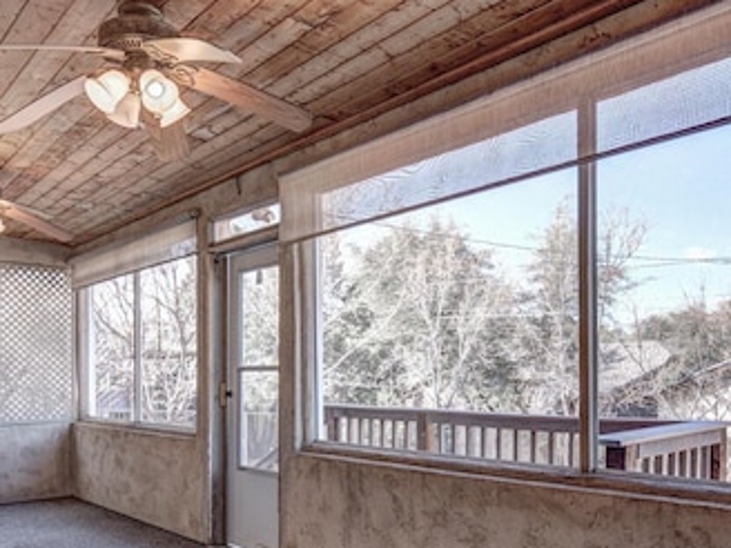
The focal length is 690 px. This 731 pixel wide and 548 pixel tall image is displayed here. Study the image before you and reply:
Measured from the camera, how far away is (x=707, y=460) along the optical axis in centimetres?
252

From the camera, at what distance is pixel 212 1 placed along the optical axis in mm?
2310

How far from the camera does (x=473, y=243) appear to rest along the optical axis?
3609mm

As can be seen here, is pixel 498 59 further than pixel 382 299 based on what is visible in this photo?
No

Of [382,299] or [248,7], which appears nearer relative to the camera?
[248,7]

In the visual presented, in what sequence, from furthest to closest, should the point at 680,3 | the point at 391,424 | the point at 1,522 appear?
the point at 1,522, the point at 391,424, the point at 680,3

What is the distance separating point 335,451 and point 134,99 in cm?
199

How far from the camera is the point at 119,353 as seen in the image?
5.55 metres

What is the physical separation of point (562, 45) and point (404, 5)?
604 millimetres

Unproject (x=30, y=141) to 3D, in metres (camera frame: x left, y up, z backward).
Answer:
(1.75, 0.68, -3.51)

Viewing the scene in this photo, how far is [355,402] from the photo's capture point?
13.3ft

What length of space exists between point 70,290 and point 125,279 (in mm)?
970

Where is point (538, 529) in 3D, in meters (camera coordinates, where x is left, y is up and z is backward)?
(-0.62, -0.94, -2.53)

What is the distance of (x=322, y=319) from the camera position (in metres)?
3.66

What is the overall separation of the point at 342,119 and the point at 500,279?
1091mm

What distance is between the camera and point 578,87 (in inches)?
99.2

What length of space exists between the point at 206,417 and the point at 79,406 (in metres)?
2.31

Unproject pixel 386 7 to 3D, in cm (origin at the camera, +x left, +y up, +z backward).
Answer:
(-6, 89, -244)

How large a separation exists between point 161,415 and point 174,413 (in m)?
0.18

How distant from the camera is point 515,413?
3.38 m

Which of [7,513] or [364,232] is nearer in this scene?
[364,232]

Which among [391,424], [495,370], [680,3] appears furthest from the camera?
[391,424]

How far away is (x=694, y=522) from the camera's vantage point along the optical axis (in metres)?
2.16
